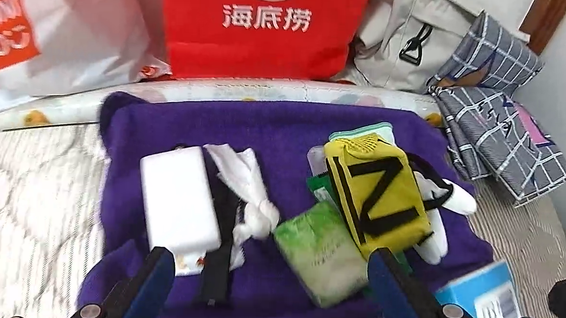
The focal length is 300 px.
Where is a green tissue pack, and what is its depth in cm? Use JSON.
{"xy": [315, 241], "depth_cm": 22.2}
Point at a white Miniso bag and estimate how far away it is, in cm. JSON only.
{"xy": [44, 17], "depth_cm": 17.9}
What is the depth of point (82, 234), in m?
0.224
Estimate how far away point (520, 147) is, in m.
0.335
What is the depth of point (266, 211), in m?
0.242
